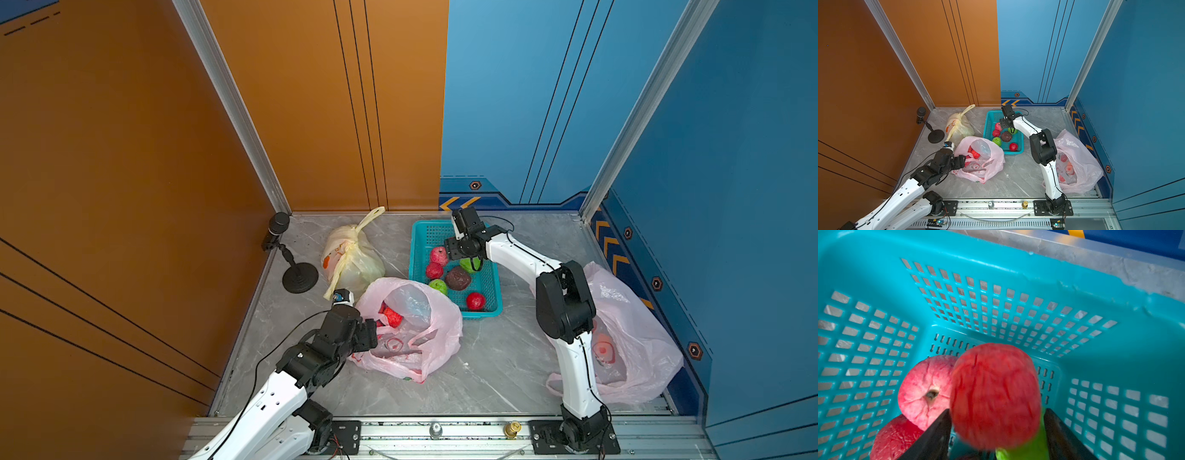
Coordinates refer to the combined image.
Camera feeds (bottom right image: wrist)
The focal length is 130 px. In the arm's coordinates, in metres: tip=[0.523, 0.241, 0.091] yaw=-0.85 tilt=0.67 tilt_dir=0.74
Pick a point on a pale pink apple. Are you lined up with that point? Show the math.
Pale pink apple: pixel (925, 393)
Going straight down, the gripper lands at: (999, 416)
Error right in the picture ≈ -0.062 m
Error up in the picture ≈ 0.012 m
Picture right, in the arm's axes = (cos(yaw), sin(yaw)) = (cos(-0.85), sin(-0.85)) = (0.660, -0.751)
Picture up, in the arm's axes = (-sin(yaw), cos(yaw)) = (0.751, 0.660)
Move = error right × picture right + error up × picture up = -0.062 × (0.660, -0.751) + 0.012 × (0.751, 0.660) = (-0.032, 0.054) m
New position = tip + move = (0.523, 0.241) + (-0.032, 0.054) = (0.491, 0.295) m
Distance to move = √((-0.032)² + 0.054²) = 0.063 m
Lined up (within 0.02 m)? 0.063 ≥ 0.02, so no
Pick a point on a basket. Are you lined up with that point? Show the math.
Basket: pixel (1016, 276)
Going straight down, the gripper lands at: (999, 416)
Error right in the picture ≈ 0.011 m
Error up in the picture ≈ 0.085 m
Picture right, in the arm's axes = (cos(yaw), sin(yaw)) = (cos(-0.85), sin(-0.85)) = (0.660, -0.751)
Picture up, in the arm's axes = (-sin(yaw), cos(yaw)) = (0.751, 0.660)
Move = error right × picture right + error up × picture up = 0.011 × (0.660, -0.751) + 0.085 × (0.751, 0.660) = (0.071, 0.048) m
New position = tip + move = (0.523, 0.241) + (0.071, 0.048) = (0.594, 0.289) m
Distance to move = √(0.071² + 0.048²) = 0.086 m
Lined up (within 0.02 m)? 0.086 ≥ 0.02, so no
